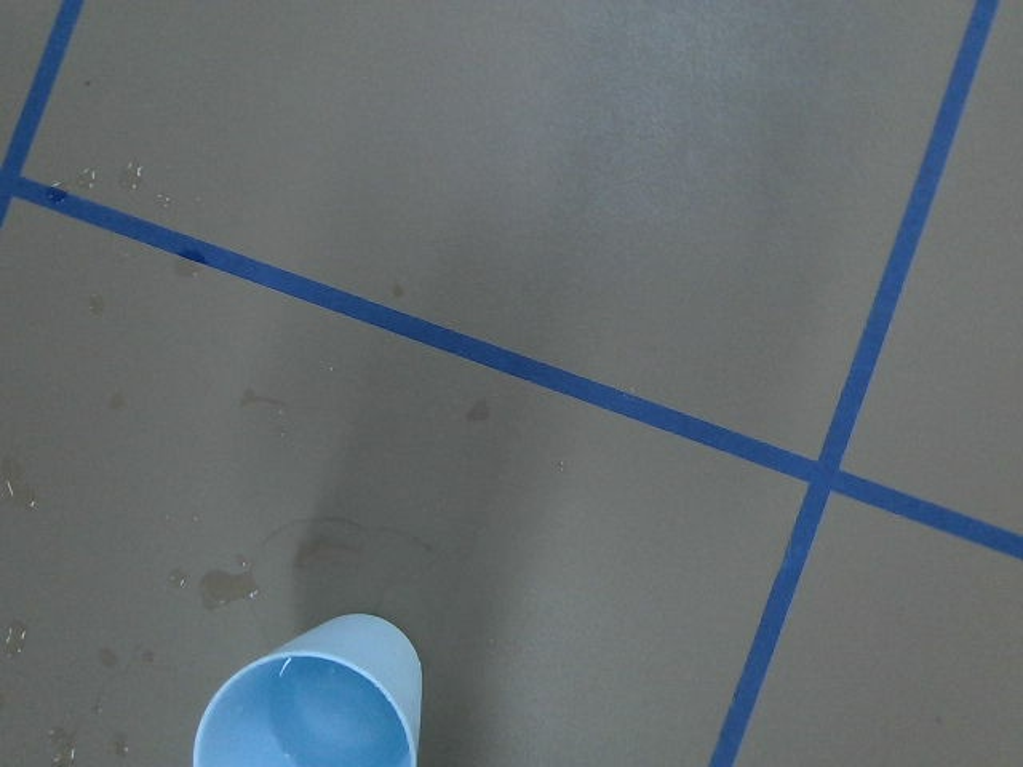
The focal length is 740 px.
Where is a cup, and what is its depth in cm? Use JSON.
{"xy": [331, 699], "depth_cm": 32.4}
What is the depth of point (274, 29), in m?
0.338
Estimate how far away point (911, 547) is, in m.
0.327
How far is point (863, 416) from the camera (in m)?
0.328
